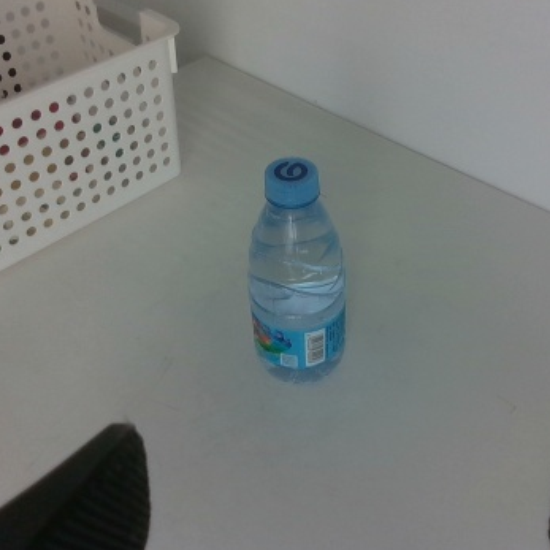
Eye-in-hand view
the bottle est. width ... 6.1 centimeters
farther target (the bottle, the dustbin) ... The dustbin
